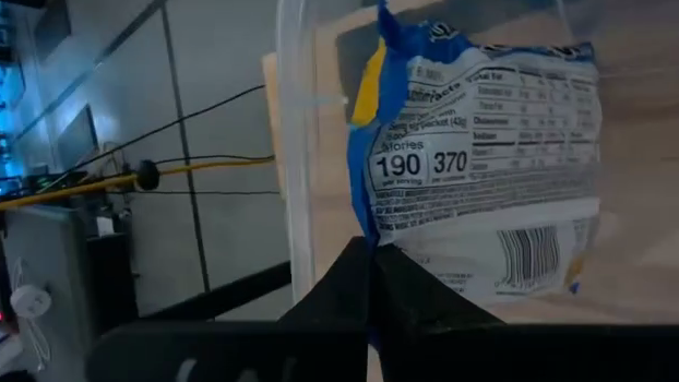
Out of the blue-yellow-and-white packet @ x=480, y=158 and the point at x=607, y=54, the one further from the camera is the point at x=607, y=54.
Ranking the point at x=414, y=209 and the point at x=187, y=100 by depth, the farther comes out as the point at x=187, y=100.
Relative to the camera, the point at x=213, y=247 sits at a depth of 1.907 metres.
